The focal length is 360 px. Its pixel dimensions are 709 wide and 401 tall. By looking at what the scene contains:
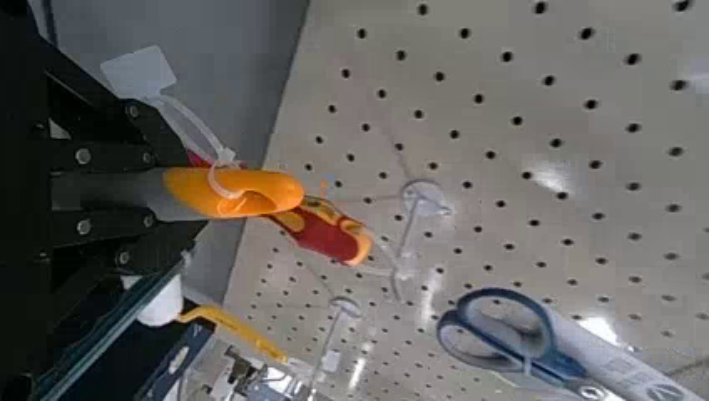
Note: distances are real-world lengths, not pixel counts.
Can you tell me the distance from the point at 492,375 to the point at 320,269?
21.5 centimetres

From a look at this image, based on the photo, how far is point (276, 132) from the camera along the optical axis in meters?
0.298

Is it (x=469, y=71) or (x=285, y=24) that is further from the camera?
(x=285, y=24)

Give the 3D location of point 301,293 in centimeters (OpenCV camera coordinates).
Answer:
(-6.1, 9.9, 40.5)

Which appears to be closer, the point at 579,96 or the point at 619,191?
the point at 579,96

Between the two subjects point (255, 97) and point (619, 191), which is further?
point (255, 97)

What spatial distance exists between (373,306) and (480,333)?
0.560 feet

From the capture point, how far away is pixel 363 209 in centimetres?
31.2

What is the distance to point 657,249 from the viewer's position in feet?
0.823

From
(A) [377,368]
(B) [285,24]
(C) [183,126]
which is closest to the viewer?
(B) [285,24]

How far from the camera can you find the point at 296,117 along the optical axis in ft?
0.931

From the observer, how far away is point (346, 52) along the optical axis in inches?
9.61

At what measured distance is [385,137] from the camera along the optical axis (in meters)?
0.269

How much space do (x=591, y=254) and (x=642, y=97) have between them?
118 mm

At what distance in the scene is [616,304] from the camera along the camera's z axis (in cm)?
28.7

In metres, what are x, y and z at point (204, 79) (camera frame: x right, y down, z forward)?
(-0.140, -0.116, 0.332)

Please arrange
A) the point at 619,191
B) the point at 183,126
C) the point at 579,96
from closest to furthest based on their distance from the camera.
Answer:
1. the point at 579,96
2. the point at 619,191
3. the point at 183,126

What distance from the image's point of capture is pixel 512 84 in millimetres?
223

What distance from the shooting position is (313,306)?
0.412 meters

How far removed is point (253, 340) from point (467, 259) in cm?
21.0

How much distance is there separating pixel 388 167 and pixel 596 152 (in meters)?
0.138

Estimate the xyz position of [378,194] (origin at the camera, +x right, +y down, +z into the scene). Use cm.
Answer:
(1.8, -0.8, 29.9)

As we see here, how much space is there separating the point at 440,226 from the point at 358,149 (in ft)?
0.300
